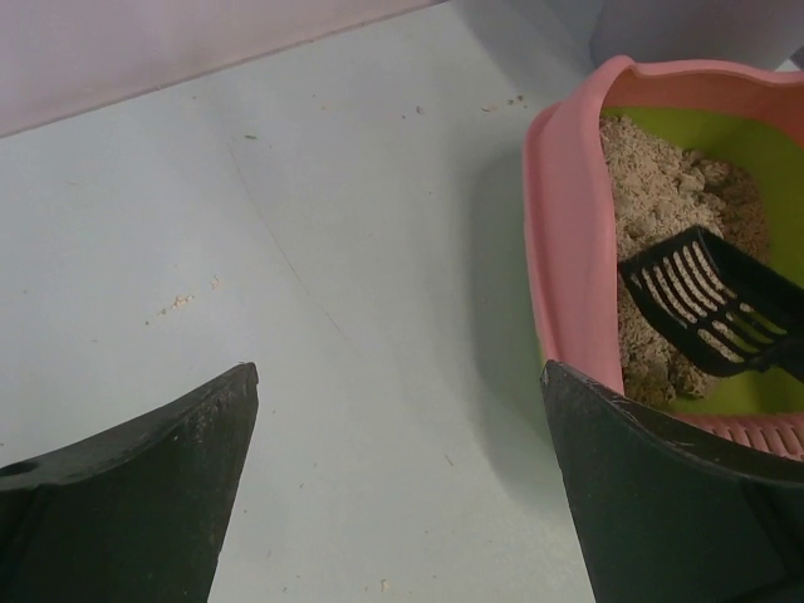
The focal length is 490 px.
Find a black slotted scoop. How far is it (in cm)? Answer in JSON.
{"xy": [730, 313], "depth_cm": 36.5}
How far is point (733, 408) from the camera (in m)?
0.43
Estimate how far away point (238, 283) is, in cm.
43.8
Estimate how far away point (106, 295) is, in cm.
42.4
